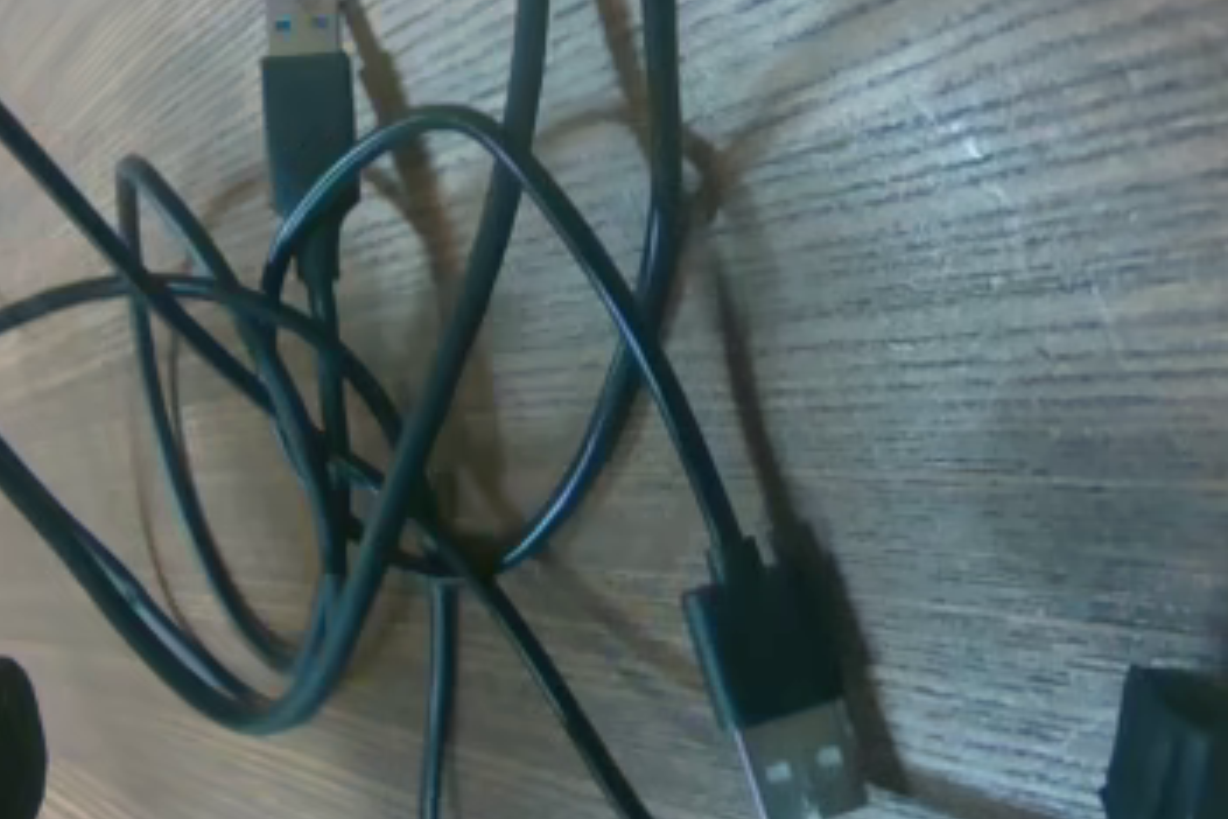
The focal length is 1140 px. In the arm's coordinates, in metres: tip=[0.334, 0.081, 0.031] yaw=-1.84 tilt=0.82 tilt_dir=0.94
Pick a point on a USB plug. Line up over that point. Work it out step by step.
USB plug: at (757, 610)
Spot straight below the gripper: (877, 576)
Gap right in the picture ≈ -0.013 m
Gap up in the picture ≈ -0.007 m
Picture right, in the arm's axes = (cos(yaw), sin(yaw)) = (cos(-1.84), sin(-1.84)) = (-0.266, -0.964)
Picture up, in the arm's axes = (-sin(yaw), cos(yaw)) = (0.964, -0.266)
Move = gap right × picture right + gap up × picture up = -0.013 × (-0.266, -0.964) + (-0.007) × (0.964, -0.266) = (-0.003, 0.014) m
Goal = tip + move = (0.334, 0.081) + (-0.003, 0.014) = (0.331, 0.095) m
Distance to move = √((-0.003)² + 0.014²) = 0.014 m
Lined up before the move (within 0.02 m)? 0.014 < 0.02, so yes
